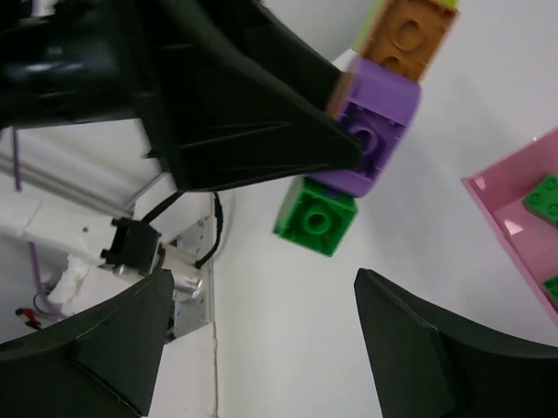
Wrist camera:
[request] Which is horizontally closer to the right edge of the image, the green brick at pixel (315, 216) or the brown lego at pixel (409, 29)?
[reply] the brown lego
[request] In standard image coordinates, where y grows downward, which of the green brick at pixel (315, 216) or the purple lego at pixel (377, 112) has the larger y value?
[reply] the green brick
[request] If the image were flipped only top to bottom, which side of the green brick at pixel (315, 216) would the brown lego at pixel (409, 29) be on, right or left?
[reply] right
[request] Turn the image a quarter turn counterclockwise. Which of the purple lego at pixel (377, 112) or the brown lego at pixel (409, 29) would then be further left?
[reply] the brown lego
